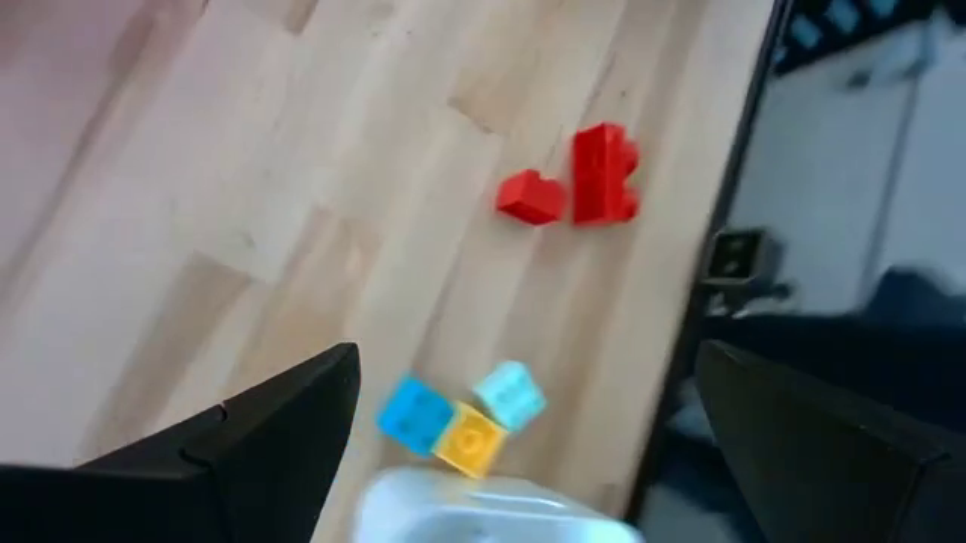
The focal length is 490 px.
> Quick check: the blue brick at (x=417, y=412) wider than 0.05 meters?
A: Yes B: No
B
> The yellow brick at (x=471, y=442): how wide?
A: 0.03 meters B: 0.01 meters C: 0.02 meters
A
> Please estimate how far the blue brick at (x=417, y=412) lies from the yellow brick at (x=471, y=442). Roughly is fine.
0.04 meters
